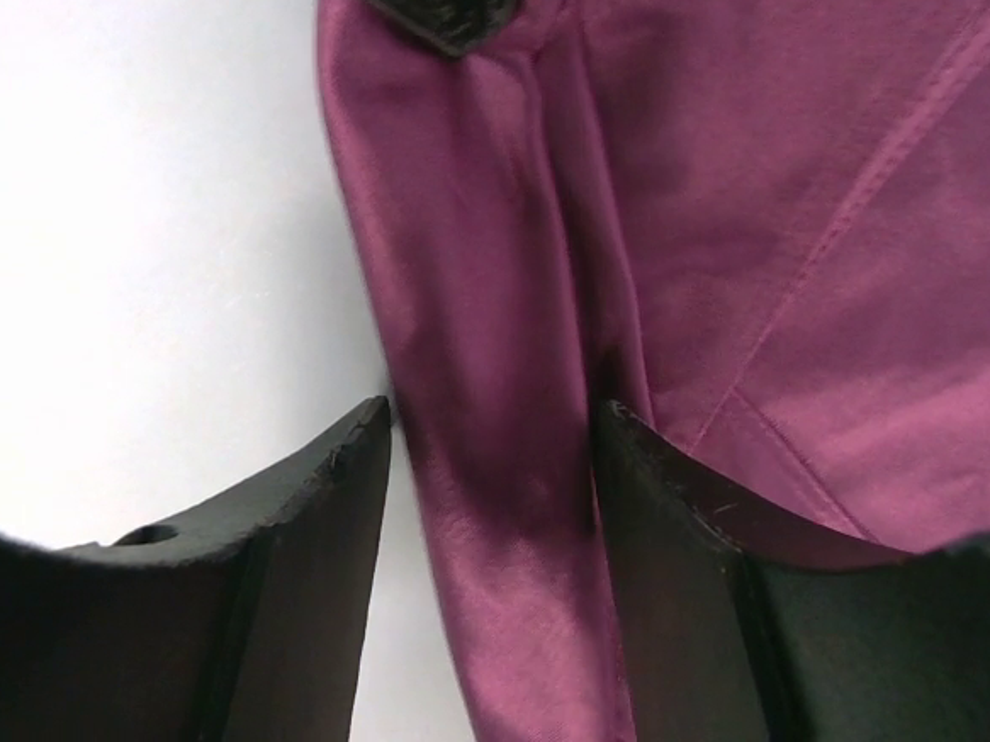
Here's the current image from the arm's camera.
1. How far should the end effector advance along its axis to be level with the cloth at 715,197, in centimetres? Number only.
3.3
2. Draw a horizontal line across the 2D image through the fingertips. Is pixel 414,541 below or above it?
below
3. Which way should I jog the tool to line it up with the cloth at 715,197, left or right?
right
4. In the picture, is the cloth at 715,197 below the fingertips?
no
